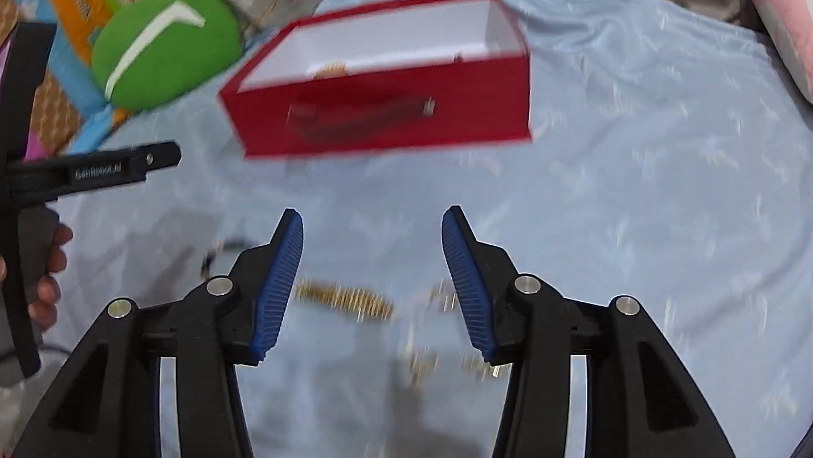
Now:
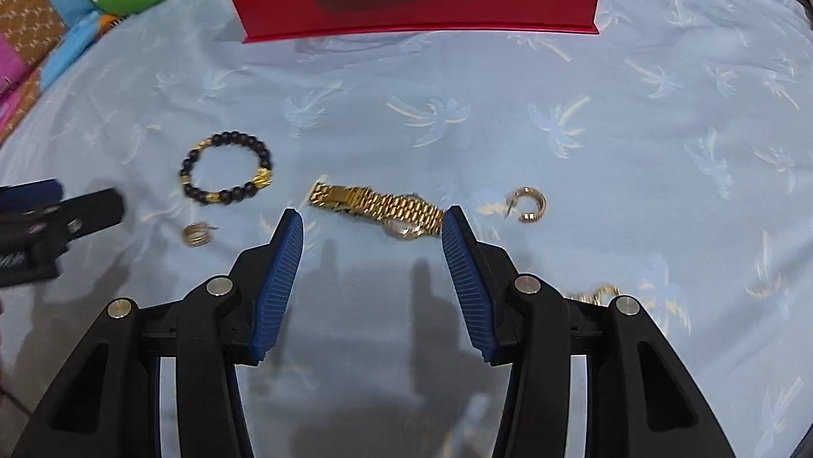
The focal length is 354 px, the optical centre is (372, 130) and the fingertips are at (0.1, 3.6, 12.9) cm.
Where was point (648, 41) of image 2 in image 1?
[578, 140]
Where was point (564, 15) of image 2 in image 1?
[500, 130]
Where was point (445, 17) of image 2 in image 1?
[403, 140]
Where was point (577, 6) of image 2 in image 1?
[511, 122]
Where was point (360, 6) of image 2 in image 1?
[332, 139]
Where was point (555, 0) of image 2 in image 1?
[491, 120]
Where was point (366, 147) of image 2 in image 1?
[338, 255]
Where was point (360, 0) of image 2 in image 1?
[332, 135]
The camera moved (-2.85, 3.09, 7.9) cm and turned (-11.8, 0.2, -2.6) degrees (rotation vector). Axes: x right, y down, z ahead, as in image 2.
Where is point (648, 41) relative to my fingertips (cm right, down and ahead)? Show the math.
Same point in image 1: (578, 140)
Lens distortion: too large to triangulate
Depth ≈ 21.9 cm
Right of the camera ≈ 22.7 cm
Down from the camera ≈ -7.3 cm
From the fingertips = (right, down, depth) - fingertips = (22.7, -7.3, 21.9) - (0.1, 3.6, 12.9) = (22.6, -10.9, 9.0) cm
Would the fingertips close on that exact spot? no
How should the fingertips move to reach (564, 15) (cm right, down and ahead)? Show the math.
Same point in image 1: (500, 130)
Lens distortion: too large to triangulate
Depth ≈ 24.2 cm
Right of the camera ≈ 15.3 cm
Down from the camera ≈ -9.2 cm
From the fingertips = (right, down, depth) - fingertips = (15.3, -9.2, 24.2) - (0.1, 3.6, 12.9) = (15.2, -12.8, 11.3) cm
Would the fingertips close on that exact spot? no
